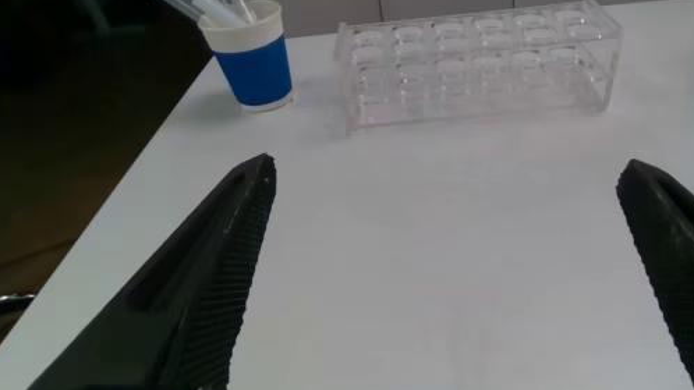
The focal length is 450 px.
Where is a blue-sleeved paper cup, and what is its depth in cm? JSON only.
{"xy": [250, 48], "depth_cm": 41.6}
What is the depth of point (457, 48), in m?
0.38
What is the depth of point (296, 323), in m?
0.27
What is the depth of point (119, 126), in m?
2.09
